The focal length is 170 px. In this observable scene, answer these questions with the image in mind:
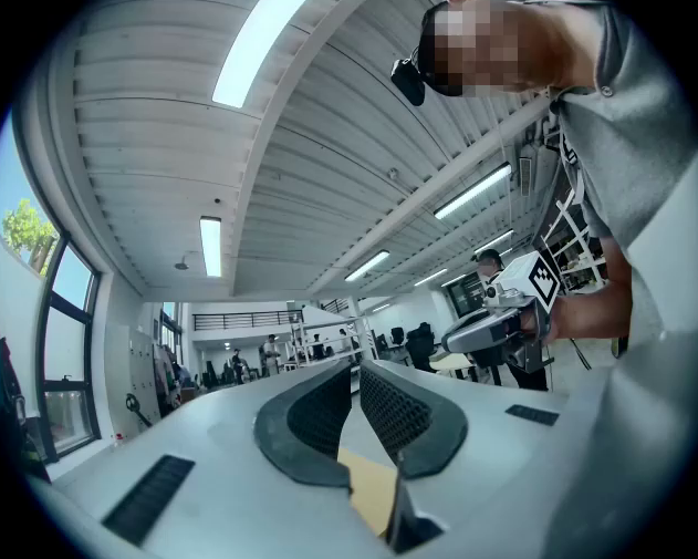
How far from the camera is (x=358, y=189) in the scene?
182.2 centimetres

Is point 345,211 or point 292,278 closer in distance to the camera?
point 345,211

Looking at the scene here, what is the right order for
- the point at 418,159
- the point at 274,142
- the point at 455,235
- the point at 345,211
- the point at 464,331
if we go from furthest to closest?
the point at 455,235
the point at 345,211
the point at 418,159
the point at 274,142
the point at 464,331

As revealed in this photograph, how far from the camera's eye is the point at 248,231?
77.01 inches

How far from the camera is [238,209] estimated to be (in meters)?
1.409

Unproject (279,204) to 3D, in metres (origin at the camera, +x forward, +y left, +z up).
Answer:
(1.723, 0.793, 0.854)

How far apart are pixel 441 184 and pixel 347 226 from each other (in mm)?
1394

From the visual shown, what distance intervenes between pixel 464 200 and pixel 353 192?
1456mm

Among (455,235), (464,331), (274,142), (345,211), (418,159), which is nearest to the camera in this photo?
(464,331)

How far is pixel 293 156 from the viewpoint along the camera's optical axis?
4.181ft

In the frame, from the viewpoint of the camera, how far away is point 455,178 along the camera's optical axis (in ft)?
5.439

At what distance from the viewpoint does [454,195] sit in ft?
7.063

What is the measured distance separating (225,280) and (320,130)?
119.23 inches

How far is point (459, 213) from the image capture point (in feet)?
8.579

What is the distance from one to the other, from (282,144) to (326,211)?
97.9cm

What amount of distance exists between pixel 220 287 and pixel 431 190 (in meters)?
4.047

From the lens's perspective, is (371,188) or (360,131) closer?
(360,131)

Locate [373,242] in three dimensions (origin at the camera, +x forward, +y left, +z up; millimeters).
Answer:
(2687, -400, 602)

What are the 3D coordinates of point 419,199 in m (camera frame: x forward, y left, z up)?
(1.984, -0.936, 1.058)

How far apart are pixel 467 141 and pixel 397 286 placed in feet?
11.050

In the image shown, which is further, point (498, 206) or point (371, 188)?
point (498, 206)

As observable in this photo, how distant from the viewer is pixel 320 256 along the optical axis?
2.956 meters

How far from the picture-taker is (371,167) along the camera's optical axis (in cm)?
156.9
